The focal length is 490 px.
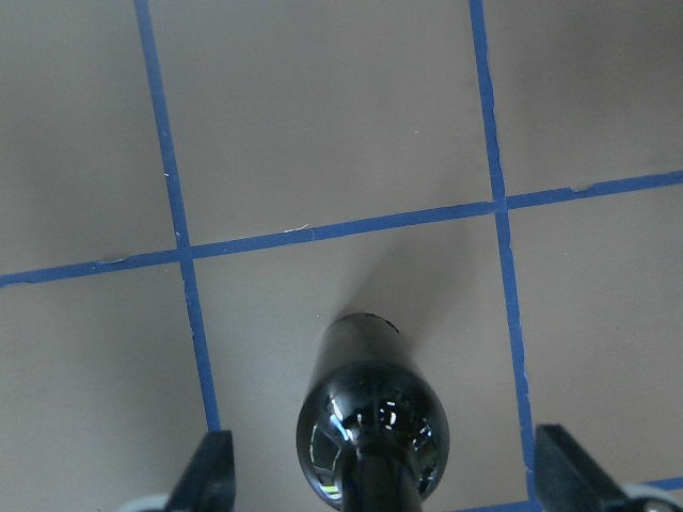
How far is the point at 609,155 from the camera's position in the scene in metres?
0.370

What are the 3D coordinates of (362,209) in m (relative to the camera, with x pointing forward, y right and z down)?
(0.374, 0.011, -0.033)

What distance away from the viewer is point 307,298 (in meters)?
0.379

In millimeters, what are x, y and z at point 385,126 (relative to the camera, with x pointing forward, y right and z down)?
(369, 28, -95)

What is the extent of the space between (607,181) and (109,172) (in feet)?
1.234

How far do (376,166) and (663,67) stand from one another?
0.226 m

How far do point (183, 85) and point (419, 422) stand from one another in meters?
0.293

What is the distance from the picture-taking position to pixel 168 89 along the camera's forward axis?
0.367m

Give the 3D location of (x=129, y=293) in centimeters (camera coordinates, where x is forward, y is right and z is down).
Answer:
(37.9, -16.8, 3.2)

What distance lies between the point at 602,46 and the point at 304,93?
223mm

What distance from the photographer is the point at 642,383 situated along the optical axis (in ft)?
1.257

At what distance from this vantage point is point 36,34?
36.4cm

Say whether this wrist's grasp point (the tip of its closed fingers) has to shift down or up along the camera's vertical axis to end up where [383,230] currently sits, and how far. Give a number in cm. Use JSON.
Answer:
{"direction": "up", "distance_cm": 7.7}

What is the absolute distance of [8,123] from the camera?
37.0cm

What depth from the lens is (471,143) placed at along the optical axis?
14.54 inches

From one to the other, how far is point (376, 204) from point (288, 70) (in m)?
0.118

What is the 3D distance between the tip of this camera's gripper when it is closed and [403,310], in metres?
0.223

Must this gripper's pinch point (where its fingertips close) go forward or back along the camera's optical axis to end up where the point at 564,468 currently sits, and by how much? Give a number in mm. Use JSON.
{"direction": "back", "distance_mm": 33}

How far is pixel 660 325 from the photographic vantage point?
38.0 centimetres

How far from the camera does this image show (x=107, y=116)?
0.369 m

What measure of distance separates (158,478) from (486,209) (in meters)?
0.332

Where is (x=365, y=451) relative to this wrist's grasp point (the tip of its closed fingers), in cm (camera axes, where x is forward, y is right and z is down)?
(4.3, -0.4, 2.2)
